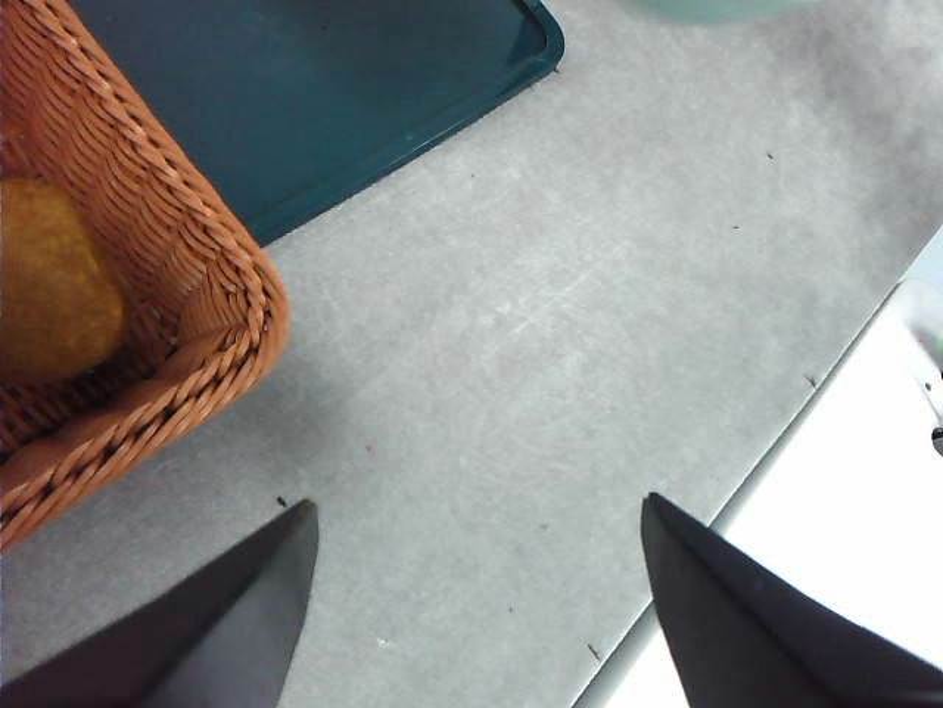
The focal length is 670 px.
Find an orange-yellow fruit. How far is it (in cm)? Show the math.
Location: (44, 295)
Edge pixels: (63, 192), (63, 379)
Size in pixels = 379 - 192 = 187 px
True size: about 6.7 cm
Distance from the camera = focal length * true size / size in pixels = 670 * 6.7 / 187 = 24.0 cm
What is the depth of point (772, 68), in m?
0.494
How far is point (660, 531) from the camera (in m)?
0.108
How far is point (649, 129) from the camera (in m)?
0.428
